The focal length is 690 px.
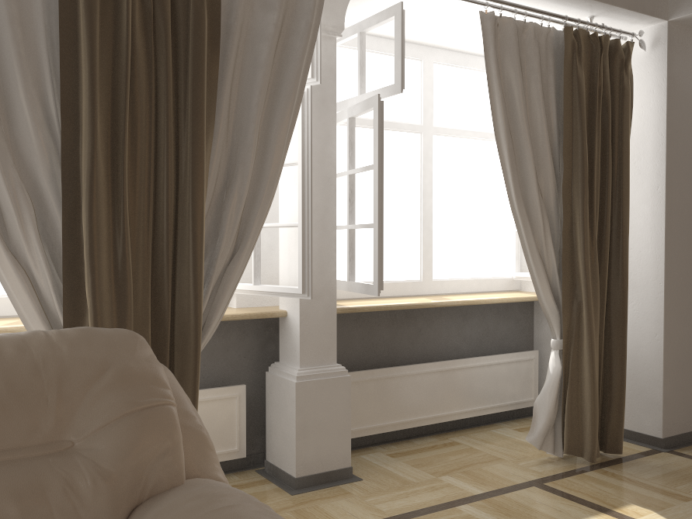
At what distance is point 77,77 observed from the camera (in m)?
2.20

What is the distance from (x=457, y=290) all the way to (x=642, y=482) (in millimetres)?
1512

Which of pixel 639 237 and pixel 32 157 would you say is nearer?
pixel 32 157

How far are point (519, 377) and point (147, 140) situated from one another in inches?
112

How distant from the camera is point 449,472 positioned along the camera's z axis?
3376mm

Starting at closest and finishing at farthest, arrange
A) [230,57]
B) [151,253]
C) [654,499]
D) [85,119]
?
[85,119]
[151,253]
[230,57]
[654,499]

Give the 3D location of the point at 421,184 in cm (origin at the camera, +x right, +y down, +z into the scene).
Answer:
(45, -45, 414)

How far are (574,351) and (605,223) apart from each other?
0.71 m

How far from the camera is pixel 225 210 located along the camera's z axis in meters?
2.54

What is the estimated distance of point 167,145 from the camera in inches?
92.6

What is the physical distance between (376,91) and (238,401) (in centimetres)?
163

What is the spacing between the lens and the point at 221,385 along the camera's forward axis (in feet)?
10.9

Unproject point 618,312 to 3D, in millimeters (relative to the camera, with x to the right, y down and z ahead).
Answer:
(1435, 279, 3673)

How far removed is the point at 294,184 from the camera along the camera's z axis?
10.4 ft

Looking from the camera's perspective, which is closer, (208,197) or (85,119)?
(85,119)

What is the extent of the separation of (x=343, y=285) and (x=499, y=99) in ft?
3.86

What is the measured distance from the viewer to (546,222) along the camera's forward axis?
3477 mm

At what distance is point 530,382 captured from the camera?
4346 mm

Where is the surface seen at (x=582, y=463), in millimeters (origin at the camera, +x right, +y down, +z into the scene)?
(1196, 1036, 3524)

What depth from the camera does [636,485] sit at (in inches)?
127

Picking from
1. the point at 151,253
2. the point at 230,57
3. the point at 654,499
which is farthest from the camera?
the point at 654,499

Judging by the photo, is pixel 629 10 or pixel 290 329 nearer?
pixel 290 329

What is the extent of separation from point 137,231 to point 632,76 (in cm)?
281
